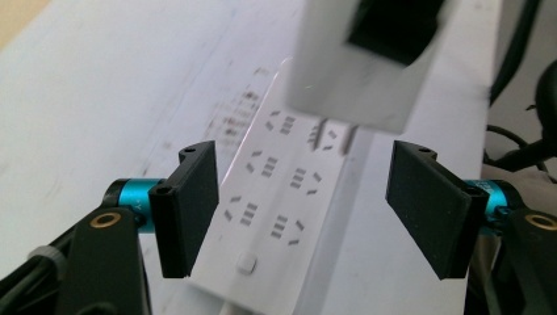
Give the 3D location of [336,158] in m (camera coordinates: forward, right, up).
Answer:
(0.239, 0.050, -0.001)

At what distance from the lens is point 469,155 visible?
27.9cm

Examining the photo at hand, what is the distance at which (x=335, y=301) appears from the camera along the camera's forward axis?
0.733 ft

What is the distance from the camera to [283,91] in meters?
0.26

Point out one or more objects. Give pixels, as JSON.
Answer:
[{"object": "charger", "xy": [367, 59]}]

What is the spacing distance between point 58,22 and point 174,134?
7.96 inches

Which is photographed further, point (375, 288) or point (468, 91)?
point (468, 91)

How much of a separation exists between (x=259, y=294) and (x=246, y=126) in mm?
150

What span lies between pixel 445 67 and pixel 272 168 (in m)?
0.24

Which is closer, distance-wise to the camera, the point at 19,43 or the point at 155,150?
the point at 155,150

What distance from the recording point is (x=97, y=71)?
295 mm

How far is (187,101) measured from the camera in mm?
286

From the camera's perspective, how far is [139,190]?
7.7 centimetres

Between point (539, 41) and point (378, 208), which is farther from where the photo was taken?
point (539, 41)

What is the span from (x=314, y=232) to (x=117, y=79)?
0.25 meters

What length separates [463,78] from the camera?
1.030 ft

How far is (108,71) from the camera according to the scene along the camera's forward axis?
0.30 meters

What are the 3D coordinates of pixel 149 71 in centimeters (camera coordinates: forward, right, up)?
(29.8, -13.5, 9.0)
